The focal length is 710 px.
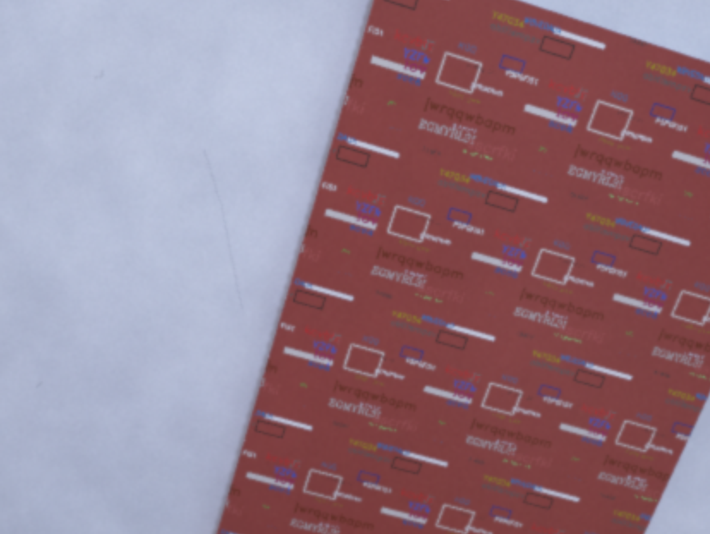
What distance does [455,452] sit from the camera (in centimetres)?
26.7

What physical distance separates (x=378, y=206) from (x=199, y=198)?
0.210ft

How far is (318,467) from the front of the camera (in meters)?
0.269

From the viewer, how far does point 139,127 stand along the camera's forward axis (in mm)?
242

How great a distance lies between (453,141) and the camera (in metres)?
0.232

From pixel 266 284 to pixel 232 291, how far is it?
0.042 feet

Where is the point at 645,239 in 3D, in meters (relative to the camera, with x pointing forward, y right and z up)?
(0.242, 0.100, 0.010)

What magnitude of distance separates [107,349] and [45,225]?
51mm

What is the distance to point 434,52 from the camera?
0.733ft

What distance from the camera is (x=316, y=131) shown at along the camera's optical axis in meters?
0.243

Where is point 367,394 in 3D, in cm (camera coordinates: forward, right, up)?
(26.0, 0.5, -4.6)

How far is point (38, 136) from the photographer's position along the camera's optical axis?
243mm

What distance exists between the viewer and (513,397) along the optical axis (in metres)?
0.260

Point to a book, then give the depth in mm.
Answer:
[508, 308], 250 mm
